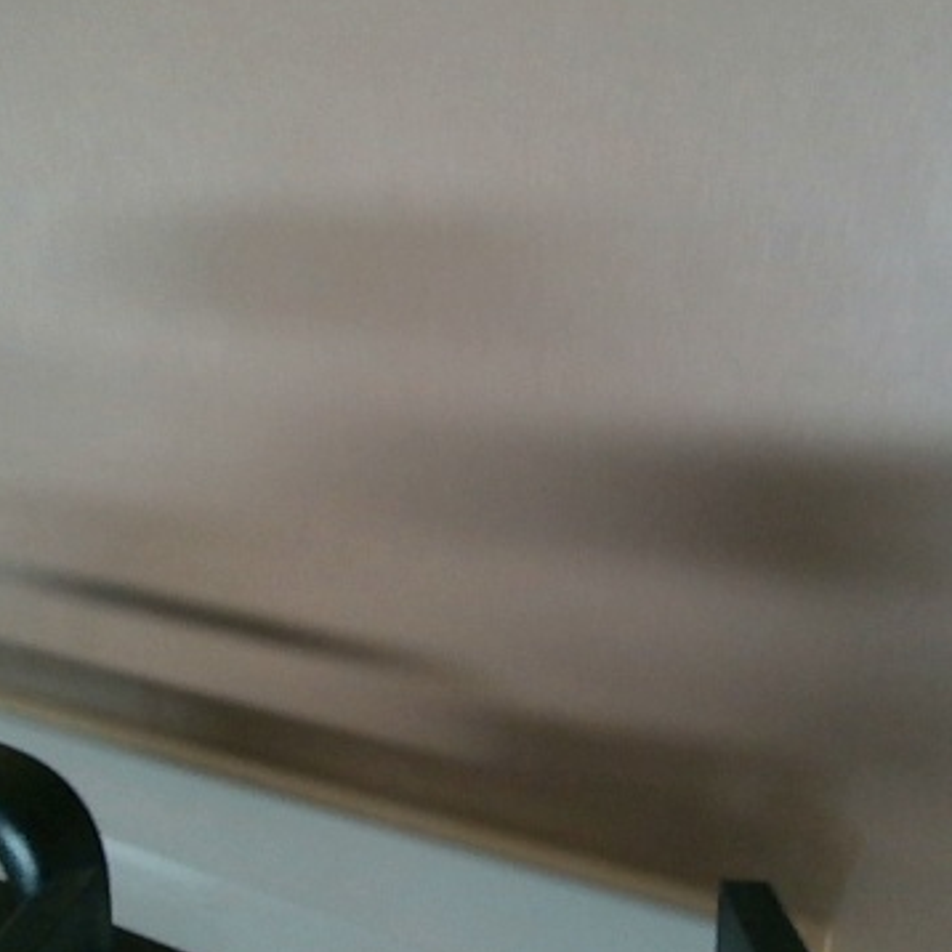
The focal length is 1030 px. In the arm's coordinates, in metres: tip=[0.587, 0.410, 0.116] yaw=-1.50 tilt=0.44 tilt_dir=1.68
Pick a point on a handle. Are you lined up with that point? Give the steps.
Handle: pixel (35, 852)
Going straight down, the gripper lands at: (635, 699)
Gap right in the picture ~ -0.046 m
Gap up in the picture ~ 0.014 m (measured parallel to the ground, though from here the point appears below the landing spot)
Picture right, in the arm's axes = (cos(yaw), sin(yaw)) = (cos(-1.50), sin(-1.50)) = (0.071, -0.997)
Picture up, in the arm's axes = (-sin(yaw), cos(yaw)) = (0.997, 0.071)
Move = gap right * picture right + gap up * picture up = -0.046 * (0.071, -0.997) + 0.014 * (0.997, 0.071) = (0.011, 0.047) m
Goal = tip + move = (0.587, 0.410) + (0.011, 0.047) = (0.598, 0.457) m
Length of the move = sqrt(0.011**2 + 0.047**2) = 0.048 m
Lined up (within 0.02 m)? 0.048 >= 0.02, so no
